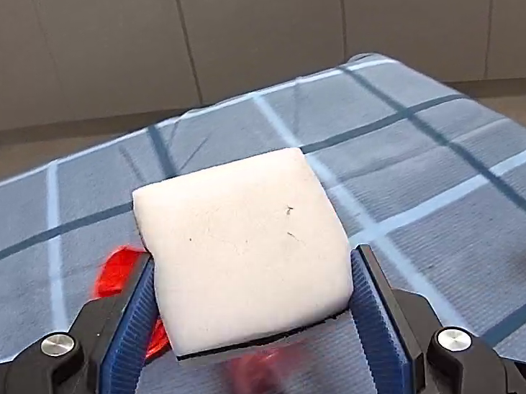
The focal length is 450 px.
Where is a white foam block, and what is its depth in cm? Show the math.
Location: (249, 248)
Edges: (154, 277), (342, 227)
Span in pixels = sqrt((342 - 154)^2 + (277 - 227)^2) = 195 px
Real span: about 5.2 cm
Depth = focal length * real span / span in pixels = 450 * 5.2 / 195 = 12.0 cm
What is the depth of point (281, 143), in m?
0.371
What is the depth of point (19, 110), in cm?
133.6
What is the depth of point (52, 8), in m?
1.124
